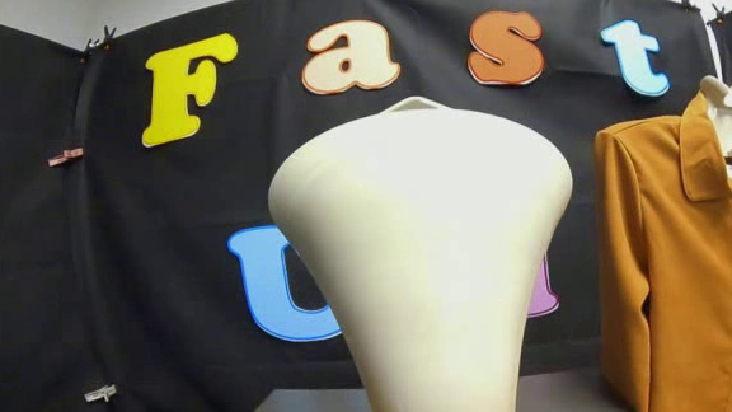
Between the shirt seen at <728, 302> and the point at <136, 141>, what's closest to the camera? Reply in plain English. Of the shirt seen at <728, 302> and the point at <136, 141>, the lower depth value goes to the shirt seen at <728, 302>.
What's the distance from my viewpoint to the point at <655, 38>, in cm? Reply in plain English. Relative to the camera, the point at <655, 38> sits at a depth of 98.2 cm.
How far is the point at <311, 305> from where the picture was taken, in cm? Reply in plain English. The point at <311, 305> sits 93.3 cm from the camera.
